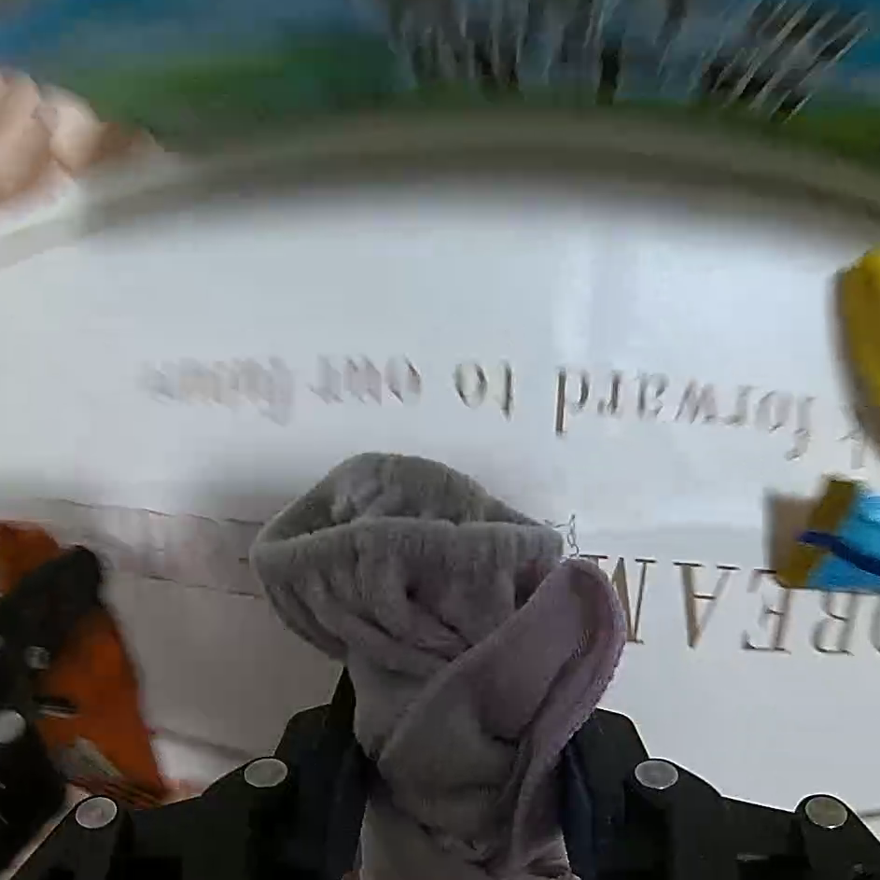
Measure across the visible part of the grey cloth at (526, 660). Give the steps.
Real span ≈ 4.6 cm
Edge pixels: (353, 720), (625, 626)
Span in pixels = √((625 - 353)² + (720 - 626)²) = 288 px
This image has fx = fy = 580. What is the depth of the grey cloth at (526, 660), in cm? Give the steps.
Distance from the camera = focal length × real span / span in pixels = 580 × 4.6 / 288 = 9.3 cm
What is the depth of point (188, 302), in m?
0.178
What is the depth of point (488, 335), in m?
0.161
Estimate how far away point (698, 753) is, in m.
0.167
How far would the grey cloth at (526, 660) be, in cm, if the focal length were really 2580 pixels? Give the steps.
Distance from the camera = focal length × real span / span in pixels = 2580 × 4.6 / 288 = 41.2 cm
